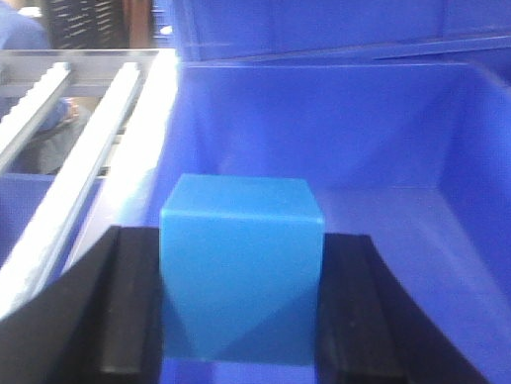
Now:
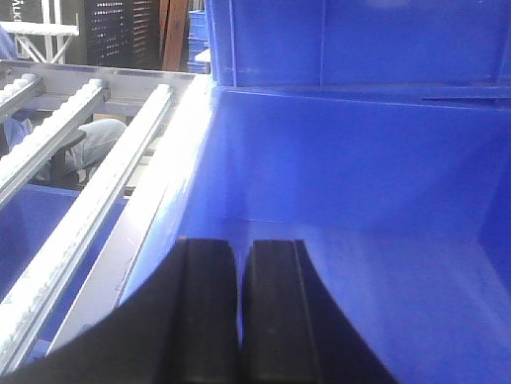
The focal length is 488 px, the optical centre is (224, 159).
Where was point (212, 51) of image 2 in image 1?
[173, 27]
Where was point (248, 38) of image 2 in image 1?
[205, 12]
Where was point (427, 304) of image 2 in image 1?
[391, 250]
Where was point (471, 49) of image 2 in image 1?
[419, 7]
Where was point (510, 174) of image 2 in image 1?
[462, 123]
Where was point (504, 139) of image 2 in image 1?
[454, 90]
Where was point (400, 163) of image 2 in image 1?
[360, 122]
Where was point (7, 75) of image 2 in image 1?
out of view
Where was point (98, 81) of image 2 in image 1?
[65, 64]
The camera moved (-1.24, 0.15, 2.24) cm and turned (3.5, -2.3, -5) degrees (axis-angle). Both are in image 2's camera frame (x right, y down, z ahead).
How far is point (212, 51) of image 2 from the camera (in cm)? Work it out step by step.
Match in image 1: (173, 27)
Lens distortion: small
Corrected for the turn = (173, 27) rotated by (-3.5, 2.3, 5) degrees = (204, 56)
Parallax in x = 204 - 212 = -8 px, too small to triangulate
Depth ≈ 55.1 cm
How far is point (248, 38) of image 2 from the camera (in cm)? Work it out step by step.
Match in image 1: (205, 12)
Lens distortion: small
Corrected for the turn = (205, 12) rotated by (-3.5, 2.3, 5) degrees = (236, 44)
Parallax in x = 236 - 248 = -12 px
Pixels from centre = 236 - 224 = 12 px
Depth = (focal length · move right - pixels from centre · move ahead) / parallax = (488 · (-1.24) - 12 · 2.24) / (-12) = (-605.12 - 26.88) / (-12) = -632 / (-12) = 52.7 cm
